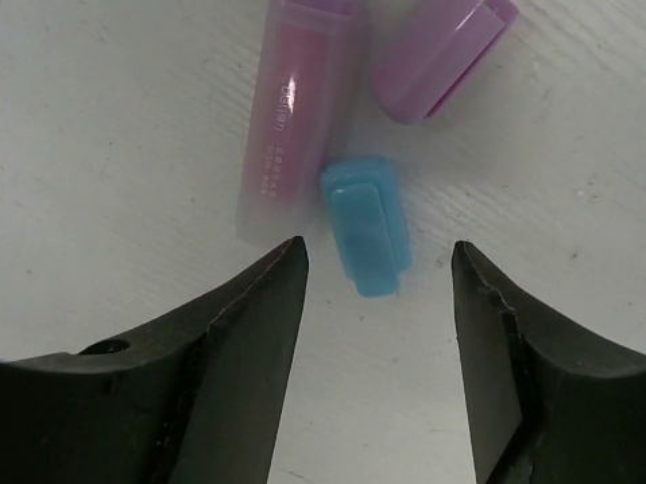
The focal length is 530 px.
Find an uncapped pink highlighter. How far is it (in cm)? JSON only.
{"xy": [293, 89], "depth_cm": 15.1}
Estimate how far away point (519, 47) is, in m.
0.160
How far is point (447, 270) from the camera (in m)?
0.193
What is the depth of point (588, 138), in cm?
17.1
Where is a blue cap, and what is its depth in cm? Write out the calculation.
Pixel: (364, 224)
Opposite edges: (353, 158), (382, 295)
Size in pixels = sqrt((382 - 353)**2 + (295 - 158)**2) = 140 px
True size ~ 4.7 cm
Distance = focal length * true size / size in pixels = 530 * 4.7 / 140 = 17.8 cm
